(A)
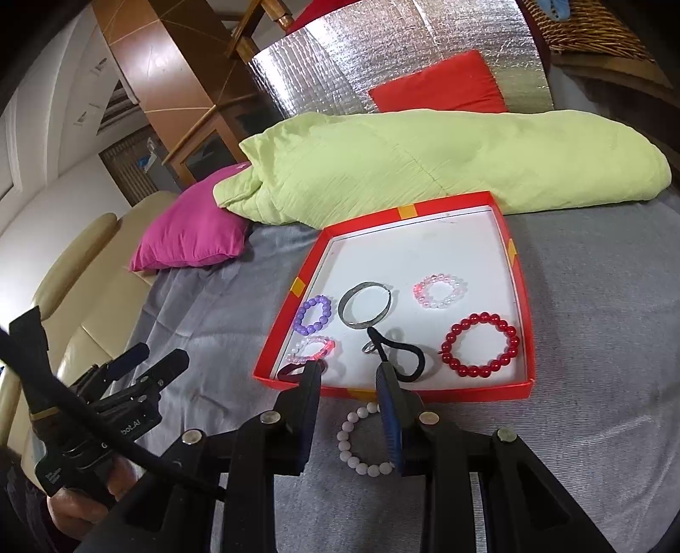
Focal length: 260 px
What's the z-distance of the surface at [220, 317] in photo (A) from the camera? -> The camera is 43.9 centimeters from the surface at [220, 317] in photo (A).
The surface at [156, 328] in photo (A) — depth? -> Around 52.1 centimeters.
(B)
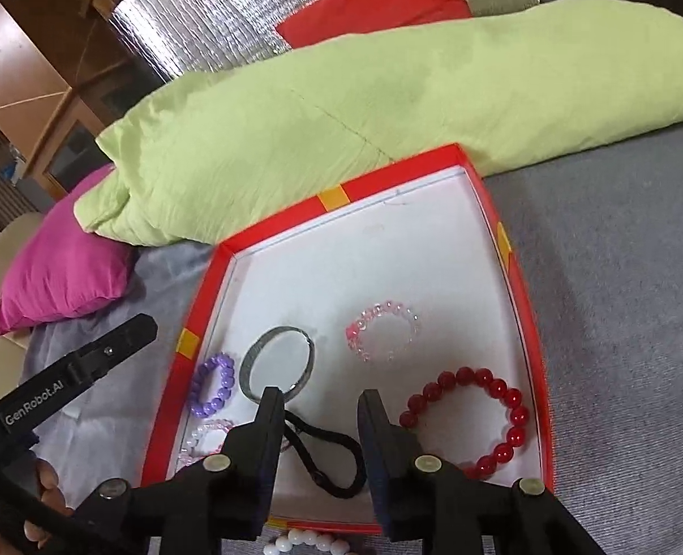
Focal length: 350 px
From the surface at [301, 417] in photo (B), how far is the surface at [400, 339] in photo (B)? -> I'd say 7.5 centimeters.
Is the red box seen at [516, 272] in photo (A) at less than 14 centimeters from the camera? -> no
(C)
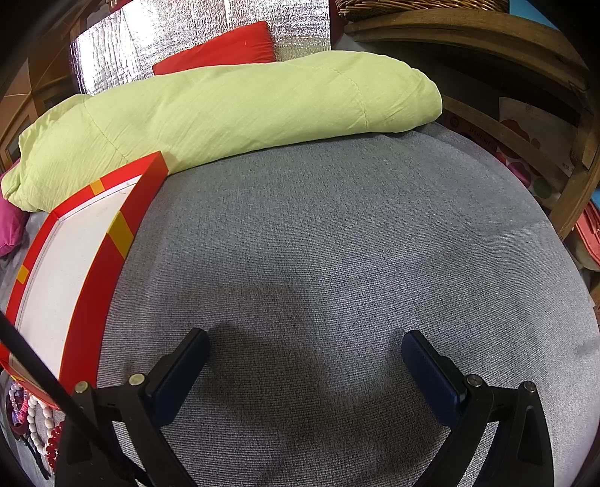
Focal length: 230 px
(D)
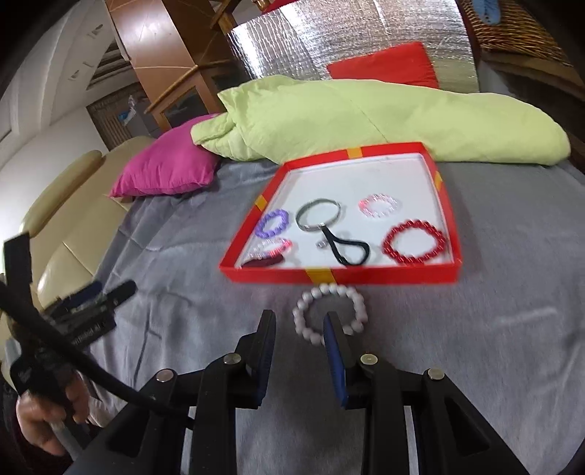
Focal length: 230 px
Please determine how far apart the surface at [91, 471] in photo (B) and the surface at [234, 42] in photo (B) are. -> About 93.0 centimeters.
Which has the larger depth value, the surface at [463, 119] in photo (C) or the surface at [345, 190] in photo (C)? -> I think the surface at [463, 119] in photo (C).
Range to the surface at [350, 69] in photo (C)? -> Roughly 18.1 centimeters.
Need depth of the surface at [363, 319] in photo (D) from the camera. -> That's 16.8 centimeters.
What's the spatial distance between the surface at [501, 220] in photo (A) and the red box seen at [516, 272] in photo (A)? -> I get 7.5 centimeters.
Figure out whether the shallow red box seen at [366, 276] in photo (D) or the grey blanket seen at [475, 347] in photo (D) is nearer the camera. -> The grey blanket is closer to the camera.
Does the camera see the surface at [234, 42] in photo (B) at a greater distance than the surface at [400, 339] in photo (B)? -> yes
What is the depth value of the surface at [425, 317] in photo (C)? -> I'd say 10.7 centimeters.
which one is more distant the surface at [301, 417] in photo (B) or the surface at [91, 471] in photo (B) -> The surface at [91, 471] in photo (B) is the farther one.
